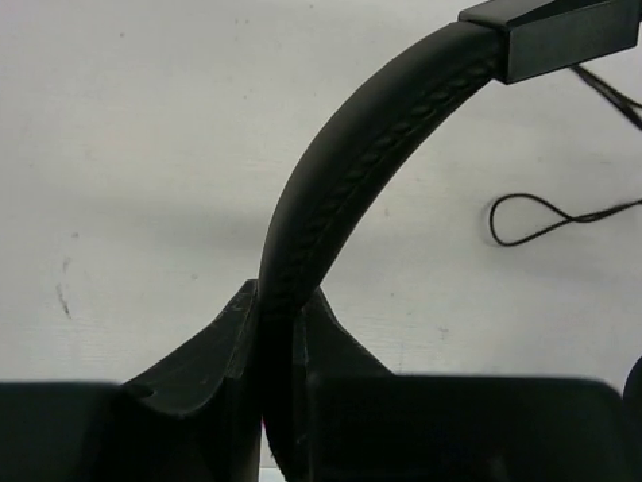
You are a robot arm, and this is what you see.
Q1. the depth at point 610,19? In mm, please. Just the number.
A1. 99

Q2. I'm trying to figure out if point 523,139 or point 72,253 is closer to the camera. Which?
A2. point 72,253

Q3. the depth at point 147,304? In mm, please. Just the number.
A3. 394

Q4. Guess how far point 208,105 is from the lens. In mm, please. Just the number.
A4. 398

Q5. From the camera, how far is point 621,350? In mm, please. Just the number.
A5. 474

